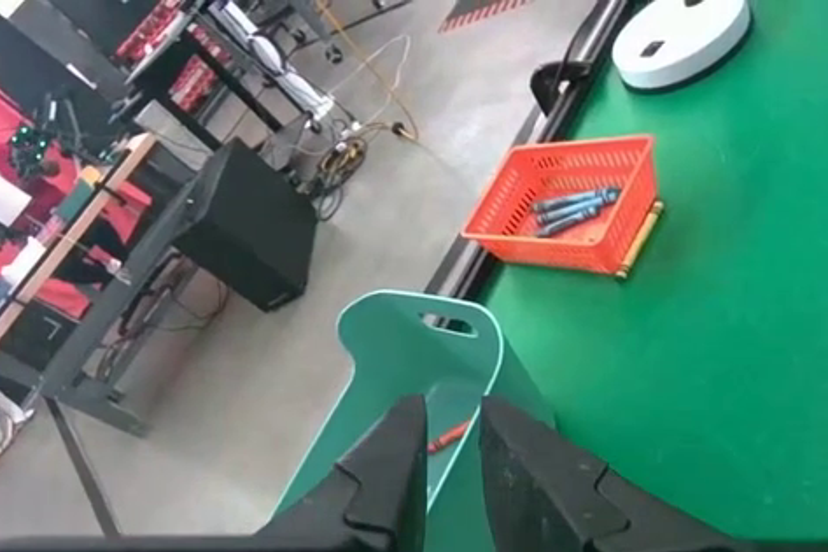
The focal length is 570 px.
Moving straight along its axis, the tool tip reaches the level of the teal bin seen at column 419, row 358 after 357 millimetres.
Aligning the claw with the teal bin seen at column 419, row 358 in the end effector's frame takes 3 millimetres right and 144 millimetres down.
